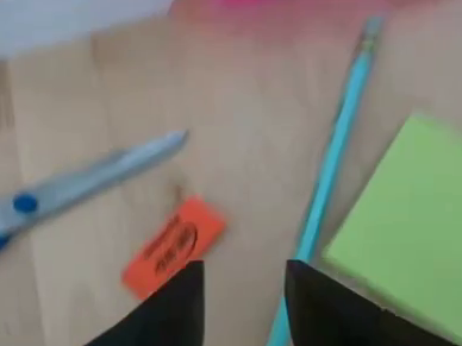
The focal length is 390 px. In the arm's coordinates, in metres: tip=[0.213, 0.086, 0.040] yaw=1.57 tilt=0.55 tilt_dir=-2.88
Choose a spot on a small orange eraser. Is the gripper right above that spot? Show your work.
Small orange eraser: pixel (173, 247)
Where the gripper would land: (251, 275)
Offset right in the picture ≈ -0.032 m
Offset up in the picture ≈ 0.011 m
Picture right, in the arm's axes = (cos(yaw), sin(yaw)) = (cos(1.57), sin(1.57)) = (0.001, 1.000)
Picture up, in the arm's axes = (-sin(yaw), cos(yaw)) = (-1.000, 0.001)
Move = offset right · picture right + offset up · picture up = -0.032 · (0.001, 1.000) + 0.011 · (-1.000, 0.001) = (-0.011, -0.032) m
New position = tip + move = (0.213, 0.086) + (-0.011, -0.032) = (0.202, 0.054) m
Length of the move = √((-0.011)² + (-0.032)²) = 0.034 m
Lined up (within 0.02 m)? 0.034 ≥ 0.02, so no
